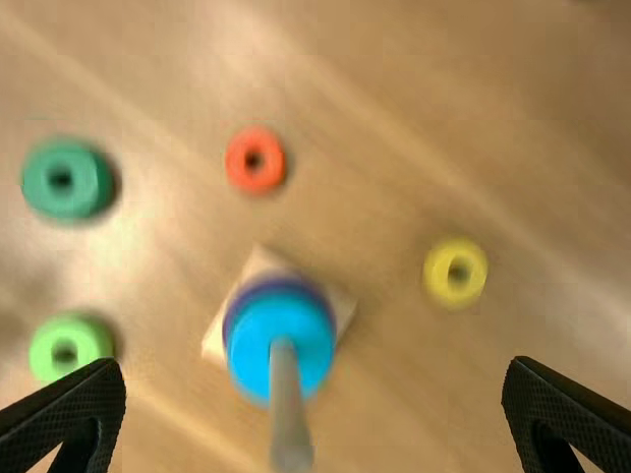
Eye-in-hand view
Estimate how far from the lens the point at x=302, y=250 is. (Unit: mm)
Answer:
302 millimeters
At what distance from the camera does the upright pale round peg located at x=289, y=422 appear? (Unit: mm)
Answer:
132 millimeters
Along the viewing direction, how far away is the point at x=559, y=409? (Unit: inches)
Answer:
2.9 inches
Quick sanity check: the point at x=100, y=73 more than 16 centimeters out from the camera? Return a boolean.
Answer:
True
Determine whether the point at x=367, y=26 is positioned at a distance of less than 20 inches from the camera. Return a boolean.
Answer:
True
